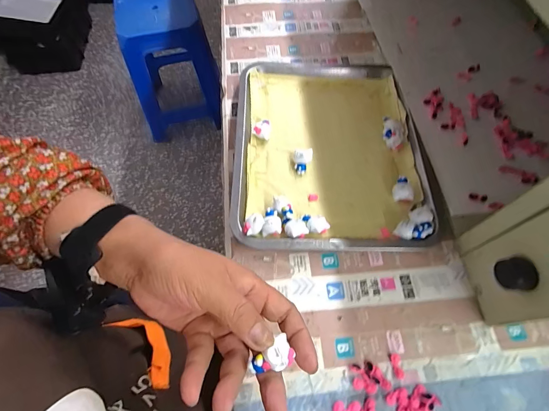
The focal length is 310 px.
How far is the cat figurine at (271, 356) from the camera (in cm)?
23.1
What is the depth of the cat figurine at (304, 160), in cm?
41.8
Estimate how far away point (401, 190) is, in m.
0.396
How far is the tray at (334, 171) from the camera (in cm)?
43.0
